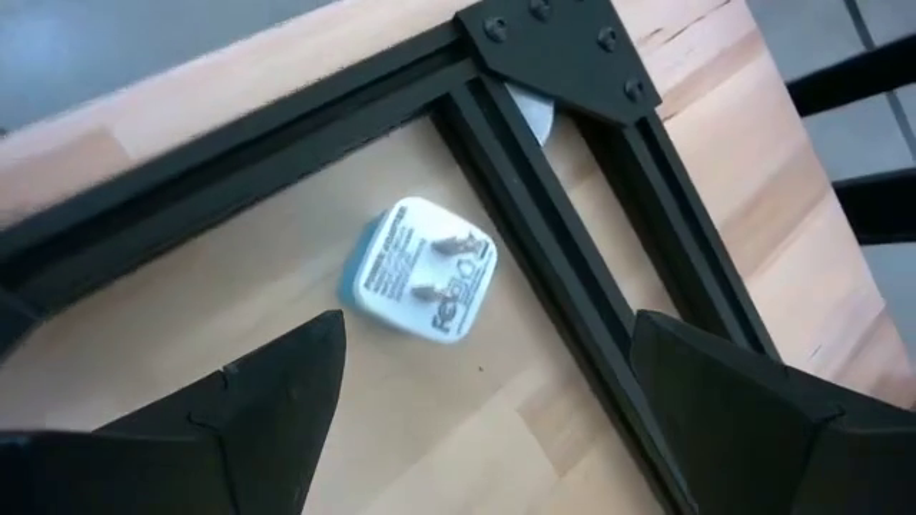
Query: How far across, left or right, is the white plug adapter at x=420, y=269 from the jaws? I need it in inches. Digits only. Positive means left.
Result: +0.8
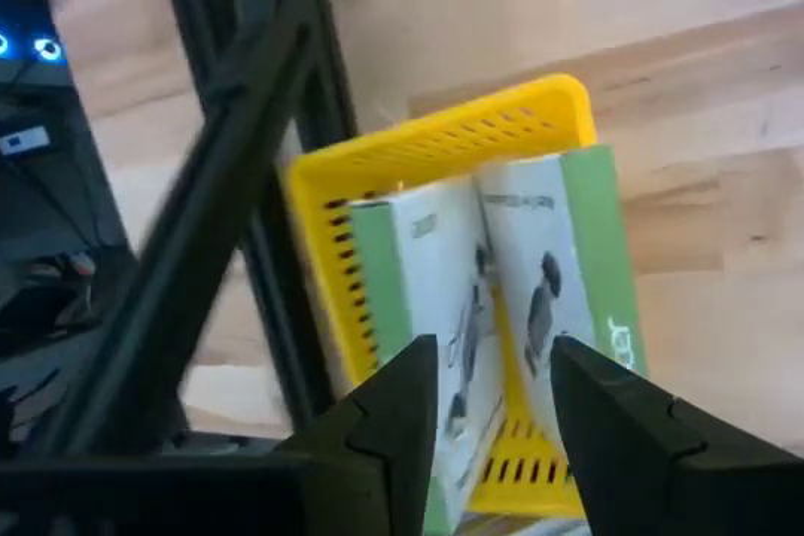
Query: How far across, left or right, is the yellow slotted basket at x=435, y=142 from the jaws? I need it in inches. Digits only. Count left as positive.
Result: +0.7
